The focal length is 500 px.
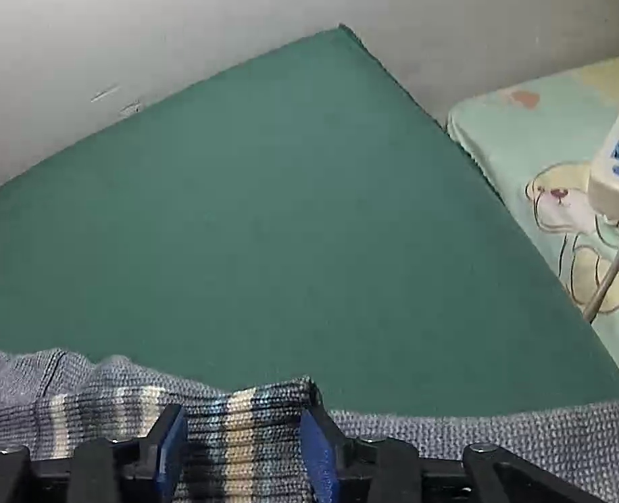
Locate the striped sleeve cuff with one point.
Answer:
[248,462]

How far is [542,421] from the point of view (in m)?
0.137

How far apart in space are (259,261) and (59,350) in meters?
0.114

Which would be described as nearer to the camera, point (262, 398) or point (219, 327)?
point (262, 398)

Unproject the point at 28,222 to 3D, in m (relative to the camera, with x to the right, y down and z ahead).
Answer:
(-0.240, -0.029, 0.387)

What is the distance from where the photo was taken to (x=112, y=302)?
270 millimetres

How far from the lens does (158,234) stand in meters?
0.305

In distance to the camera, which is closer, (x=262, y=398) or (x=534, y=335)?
(x=262, y=398)

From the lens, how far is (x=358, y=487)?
0.086 metres

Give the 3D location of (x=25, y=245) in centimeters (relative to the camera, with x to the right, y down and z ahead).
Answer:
(-22.6, -0.9, 35.9)

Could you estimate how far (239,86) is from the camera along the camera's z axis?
0.440 meters

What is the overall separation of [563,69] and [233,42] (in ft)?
1.359

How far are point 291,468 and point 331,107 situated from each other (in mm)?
283

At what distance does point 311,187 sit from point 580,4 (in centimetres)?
49.6

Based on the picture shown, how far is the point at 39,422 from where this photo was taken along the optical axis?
17.7 cm

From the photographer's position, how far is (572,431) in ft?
0.432

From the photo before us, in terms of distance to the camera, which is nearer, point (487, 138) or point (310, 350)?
point (310, 350)

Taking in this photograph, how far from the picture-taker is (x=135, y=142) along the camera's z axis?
428 millimetres
